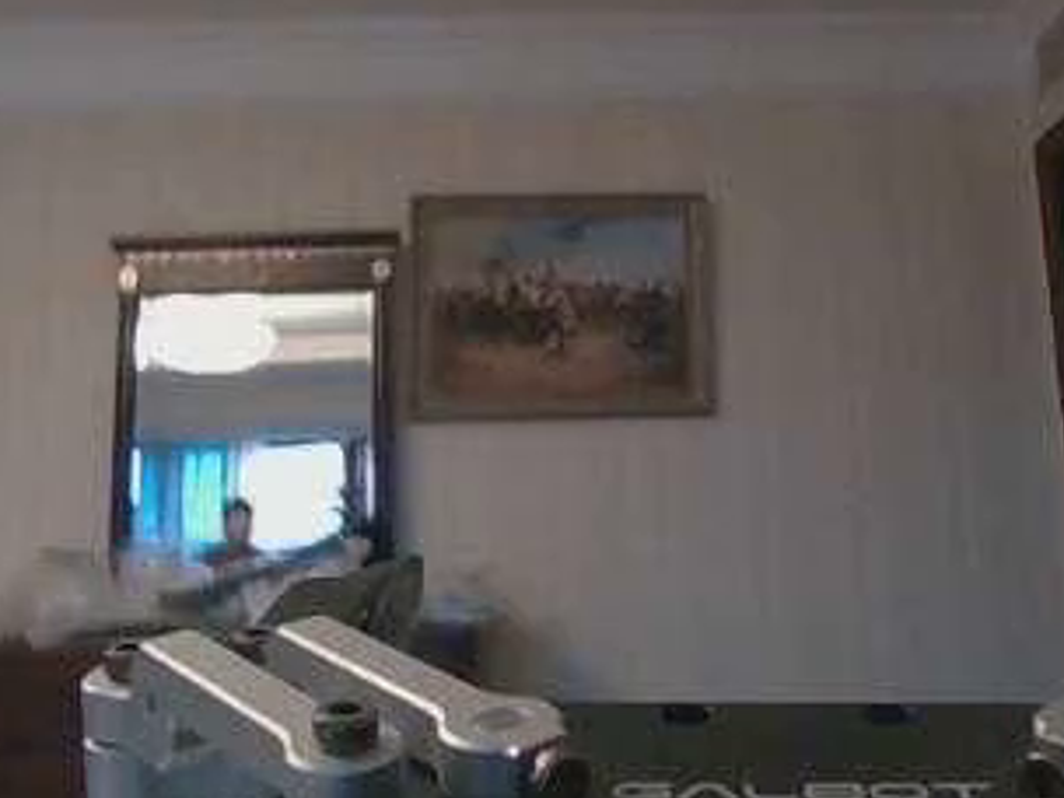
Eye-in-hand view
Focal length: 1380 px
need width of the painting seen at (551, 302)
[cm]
About 80.3cm

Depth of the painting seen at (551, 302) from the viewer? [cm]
About 372.5cm

